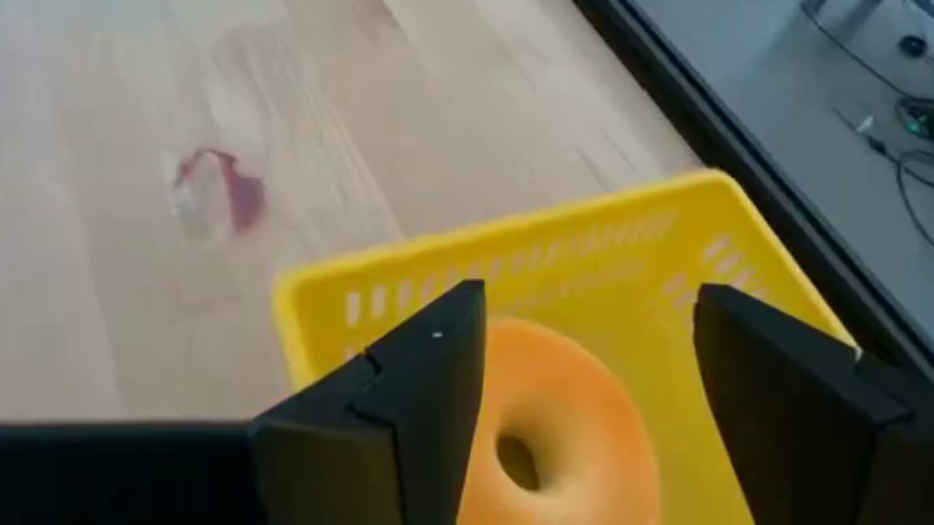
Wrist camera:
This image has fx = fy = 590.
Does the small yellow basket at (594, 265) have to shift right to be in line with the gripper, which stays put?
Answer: no
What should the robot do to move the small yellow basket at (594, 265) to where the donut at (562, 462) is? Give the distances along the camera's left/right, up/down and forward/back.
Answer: left: 0.01 m, down: 0.05 m, back: 0.04 m
